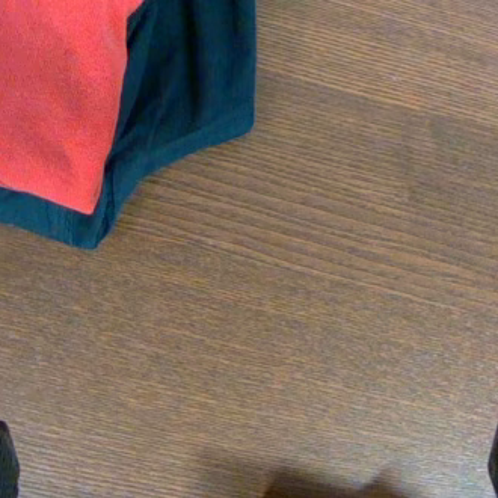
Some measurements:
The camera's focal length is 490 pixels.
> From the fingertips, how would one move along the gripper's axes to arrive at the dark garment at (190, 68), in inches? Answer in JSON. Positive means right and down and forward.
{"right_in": -1.4, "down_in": -2.2, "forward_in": 8.0}
